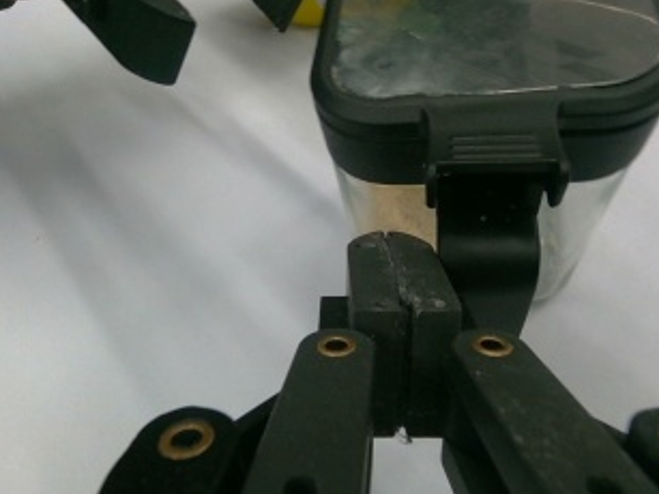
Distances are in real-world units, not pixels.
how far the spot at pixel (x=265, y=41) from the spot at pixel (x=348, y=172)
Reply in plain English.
The distance from the spot at pixel (x=265, y=41) to the spot at pixel (x=348, y=172) is 185 millimetres.
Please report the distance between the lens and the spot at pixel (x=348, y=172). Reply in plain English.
By my estimate, the spot at pixel (x=348, y=172) is 113 millimetres from the camera.
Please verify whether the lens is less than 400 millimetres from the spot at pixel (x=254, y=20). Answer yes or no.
Yes.
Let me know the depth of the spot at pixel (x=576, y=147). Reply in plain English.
From the viewpoint of this photo, the spot at pixel (x=576, y=147) is 91 millimetres away.
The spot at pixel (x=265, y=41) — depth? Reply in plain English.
The distance from the camera to the spot at pixel (x=265, y=41) comes out to 264 millimetres.
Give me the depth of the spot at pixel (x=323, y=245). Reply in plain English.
Seen from the camera, the spot at pixel (x=323, y=245) lies at a depth of 178 millimetres.
